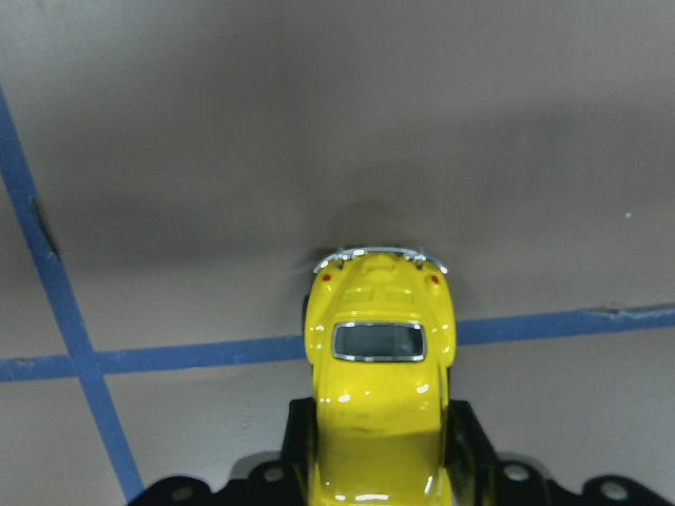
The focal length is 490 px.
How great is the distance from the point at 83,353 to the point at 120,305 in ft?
0.09

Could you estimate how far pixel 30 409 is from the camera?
0.20m

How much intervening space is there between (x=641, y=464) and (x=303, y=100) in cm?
18.9

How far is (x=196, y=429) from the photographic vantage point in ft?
0.64

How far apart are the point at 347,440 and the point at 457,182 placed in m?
0.08

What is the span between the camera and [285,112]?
0.15 m

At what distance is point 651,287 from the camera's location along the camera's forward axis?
163mm

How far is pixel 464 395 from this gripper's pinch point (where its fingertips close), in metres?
0.04

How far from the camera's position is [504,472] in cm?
11.1

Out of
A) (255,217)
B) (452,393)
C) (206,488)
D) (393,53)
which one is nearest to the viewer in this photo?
(206,488)

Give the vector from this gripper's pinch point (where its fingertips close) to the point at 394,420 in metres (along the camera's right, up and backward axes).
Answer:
(0.002, 0.014, 0.033)

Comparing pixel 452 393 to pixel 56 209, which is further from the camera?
pixel 452 393

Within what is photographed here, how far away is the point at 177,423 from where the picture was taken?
195 millimetres

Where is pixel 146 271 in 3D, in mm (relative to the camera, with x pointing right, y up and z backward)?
(-68, -7, -170)

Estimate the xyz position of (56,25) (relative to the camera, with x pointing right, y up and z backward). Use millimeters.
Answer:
(-83, 66, -141)

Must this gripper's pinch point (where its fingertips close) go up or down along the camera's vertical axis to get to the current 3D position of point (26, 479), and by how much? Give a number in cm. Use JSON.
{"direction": "down", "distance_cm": 4.0}

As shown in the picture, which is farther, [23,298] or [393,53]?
[23,298]

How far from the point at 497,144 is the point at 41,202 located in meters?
0.15

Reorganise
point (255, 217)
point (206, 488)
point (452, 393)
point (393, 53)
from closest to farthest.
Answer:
point (206, 488) < point (393, 53) < point (255, 217) < point (452, 393)

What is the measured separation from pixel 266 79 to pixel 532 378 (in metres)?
0.14

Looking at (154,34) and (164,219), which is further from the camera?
(164,219)

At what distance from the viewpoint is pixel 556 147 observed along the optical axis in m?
0.15

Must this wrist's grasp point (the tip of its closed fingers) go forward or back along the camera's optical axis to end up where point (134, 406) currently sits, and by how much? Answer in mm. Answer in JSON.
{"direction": "forward", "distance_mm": 32}

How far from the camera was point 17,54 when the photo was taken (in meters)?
0.14

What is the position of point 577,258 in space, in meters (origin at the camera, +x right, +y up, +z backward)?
(0.077, -0.002, -0.161)

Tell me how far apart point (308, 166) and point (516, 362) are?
10.2 centimetres

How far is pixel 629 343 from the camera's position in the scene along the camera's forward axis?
172mm
